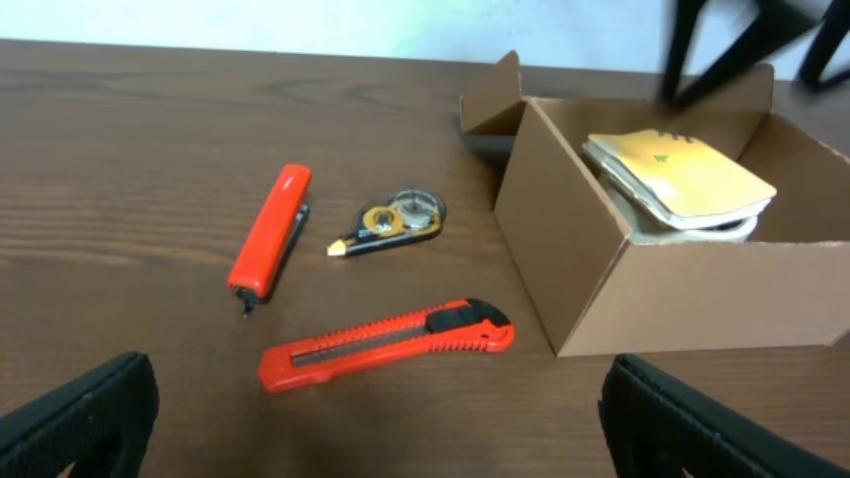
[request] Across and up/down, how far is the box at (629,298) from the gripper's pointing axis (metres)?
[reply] right 0.13 m, down 0.08 m
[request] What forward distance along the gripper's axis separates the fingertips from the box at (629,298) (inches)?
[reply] 5 in
